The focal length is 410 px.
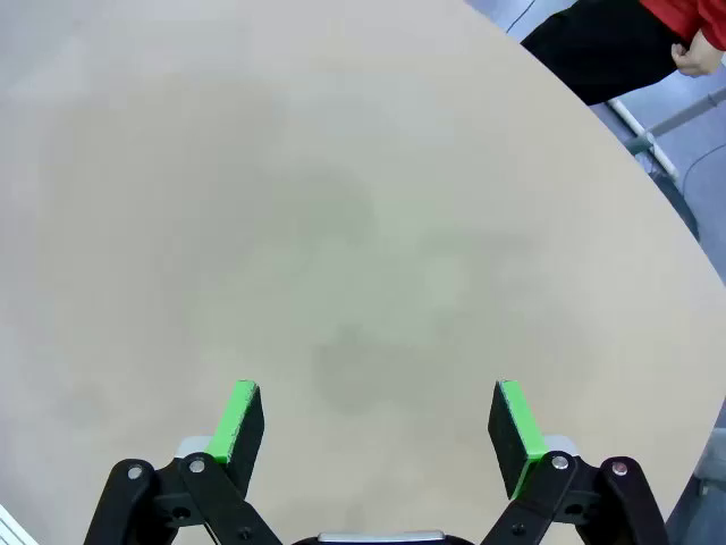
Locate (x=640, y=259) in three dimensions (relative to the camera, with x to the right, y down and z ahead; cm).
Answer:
(25.0, -2.0, 31.6)

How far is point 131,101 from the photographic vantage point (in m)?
0.252

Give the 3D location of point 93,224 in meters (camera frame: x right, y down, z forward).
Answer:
(-0.187, -0.039, 0.238)

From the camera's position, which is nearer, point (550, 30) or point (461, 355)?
point (461, 355)

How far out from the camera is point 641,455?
293 millimetres

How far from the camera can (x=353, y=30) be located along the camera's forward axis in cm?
29.0

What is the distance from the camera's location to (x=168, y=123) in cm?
25.6

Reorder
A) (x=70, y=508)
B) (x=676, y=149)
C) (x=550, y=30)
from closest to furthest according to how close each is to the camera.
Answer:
(x=70, y=508) < (x=550, y=30) < (x=676, y=149)

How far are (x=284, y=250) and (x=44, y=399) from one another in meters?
0.205

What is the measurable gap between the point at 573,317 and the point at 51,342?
1.268 ft

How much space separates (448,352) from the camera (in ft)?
0.891

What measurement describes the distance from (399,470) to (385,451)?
1.8 centimetres

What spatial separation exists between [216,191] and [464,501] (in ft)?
0.907

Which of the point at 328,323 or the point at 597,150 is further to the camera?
the point at 597,150

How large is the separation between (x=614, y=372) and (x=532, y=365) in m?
0.088

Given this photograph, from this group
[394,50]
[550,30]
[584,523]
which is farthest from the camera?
[550,30]

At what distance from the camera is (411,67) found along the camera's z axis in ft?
0.967

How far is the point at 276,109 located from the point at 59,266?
19.1 centimetres

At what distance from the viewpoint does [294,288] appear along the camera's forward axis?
259 mm

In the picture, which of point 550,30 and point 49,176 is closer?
point 49,176

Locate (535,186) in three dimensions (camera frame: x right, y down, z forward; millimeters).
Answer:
(136, -75, 301)

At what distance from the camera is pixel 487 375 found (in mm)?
275

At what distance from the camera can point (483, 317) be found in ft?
0.916
